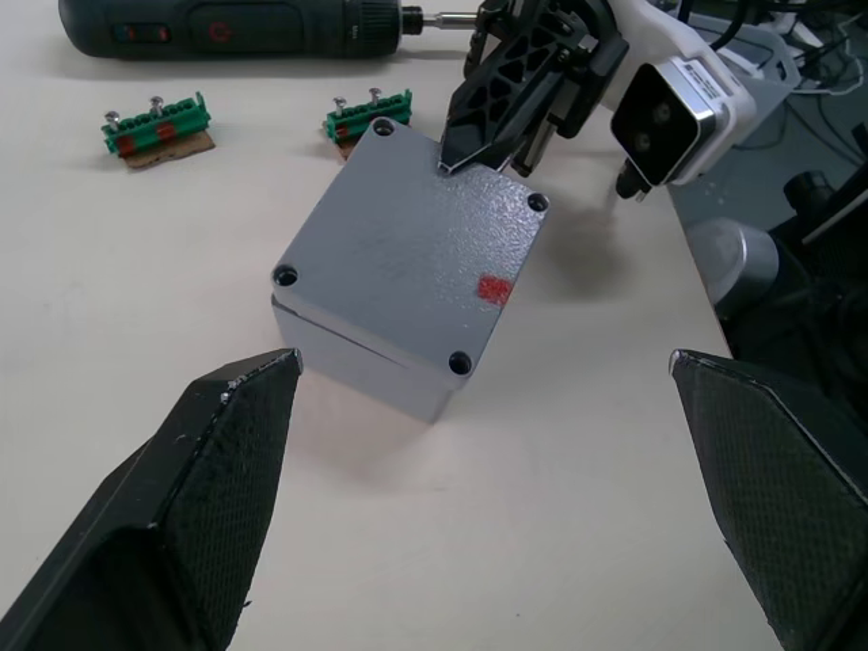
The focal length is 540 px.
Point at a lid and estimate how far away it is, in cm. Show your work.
Position in the image: (407, 232)
Edges: (319, 204), (506, 298)
Span in pixels = √((506 - 319)² + (298 - 204)²) = 209 px
Physical span ≈ 6.8 cm
Distance = focal length · physical span / span in pixels = 540 · 6.8 / 209 = 17.6 cm
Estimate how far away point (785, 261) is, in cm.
39.9
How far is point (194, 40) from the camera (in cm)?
27.2
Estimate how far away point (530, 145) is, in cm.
24.0
